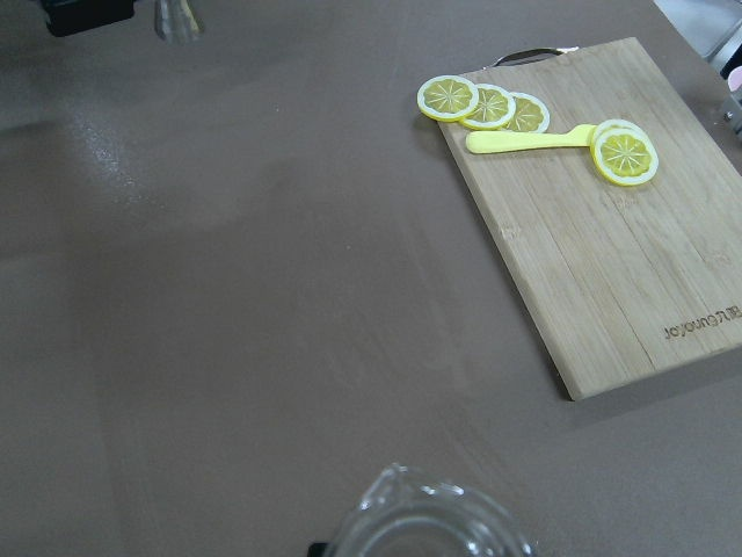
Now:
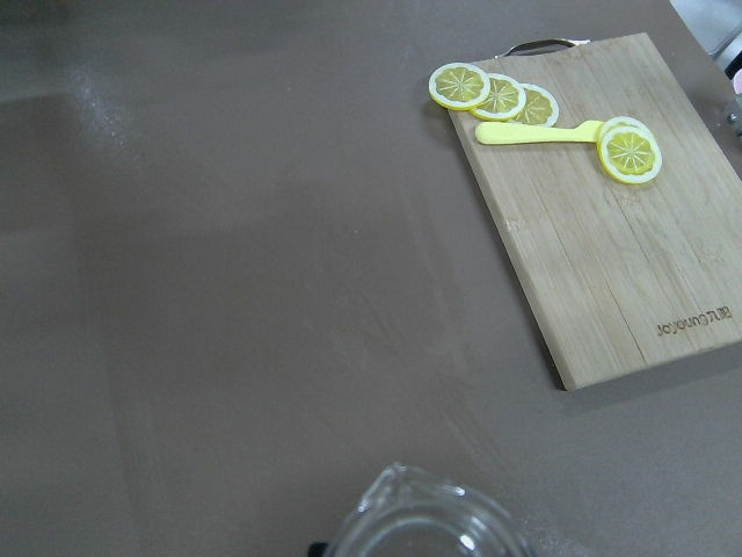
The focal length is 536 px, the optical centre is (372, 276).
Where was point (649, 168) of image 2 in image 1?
[646, 169]
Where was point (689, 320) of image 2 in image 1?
[697, 322]
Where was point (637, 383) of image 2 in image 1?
[647, 390]
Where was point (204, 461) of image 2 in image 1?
[197, 489]
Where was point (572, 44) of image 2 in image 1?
[560, 52]
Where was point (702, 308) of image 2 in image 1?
[710, 308]
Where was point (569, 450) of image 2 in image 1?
[580, 464]
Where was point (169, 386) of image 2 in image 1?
[161, 413]
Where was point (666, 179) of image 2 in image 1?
[664, 179]
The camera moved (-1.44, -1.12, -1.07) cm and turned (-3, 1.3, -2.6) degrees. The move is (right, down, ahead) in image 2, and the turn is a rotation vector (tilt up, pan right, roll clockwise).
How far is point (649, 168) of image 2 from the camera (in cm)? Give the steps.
In image 1: (646, 169)
Lens distortion: small
Without the rotation = (646, 169) rotated by (3, -1.3, 2.6) degrees = (639, 153)
Shift in y = 153 - 168 = -15 px
Pixels from centre = 153 - 276 = -123 px
Depth = (focal length * move down - pixels from centre * move ahead) / shift = (536 * (-1.12) - (-123) * (-1.07)) / (-15) = (-600.32 - 131.61) / (-15) = -731.93 / (-15) = 48.8 cm
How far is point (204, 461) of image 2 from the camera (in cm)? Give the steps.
In image 1: (197, 489)
Lens distortion: small
Without the rotation = (197, 489) rotated by (3, -1.3, 2.6) degrees = (178, 450)
Shift in x = 178 - 204 = -26 px
Pixels from centre = 178 - 372 = -194 px
Depth = (focal length * move right - pixels from centre * move ahead) / shift = (536 * (-1.44) - (-194) * (-1.07)) / (-26) = (-771.84 - 207.58) / (-26) = -979.42 / (-26) = 37.7 cm
